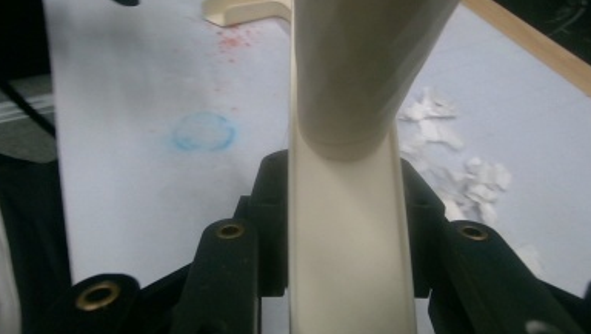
Query: Give the depth of the spot at (166,231) relative to the camera.
Result: 223 mm
Query: Let me check the distance from the spot at (507,46) to the spot at (217,176).
Result: 377 mm
Query: Compute the depth of the spot at (217,176) in camera coordinates.
Result: 252 mm
Query: Depth to the spot at (213,19), please.
Result: 371 mm
Query: From the camera, how far is the spot at (550,56)?
Result: 422 mm
Query: Is the distance from the camera to the spot at (114,116) smaller than the distance from the camera to the spot at (507,46)?
Result: yes
Query: Looking at this photo, what's the depth of the spot at (287,108)?
Result: 302 mm
